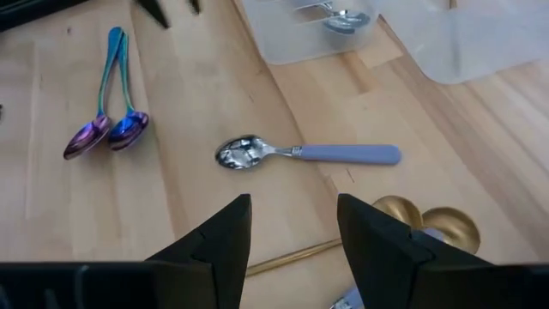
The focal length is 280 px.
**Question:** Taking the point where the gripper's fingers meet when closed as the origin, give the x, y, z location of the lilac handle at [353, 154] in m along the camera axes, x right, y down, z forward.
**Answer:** (0.062, -0.020, 0.136)

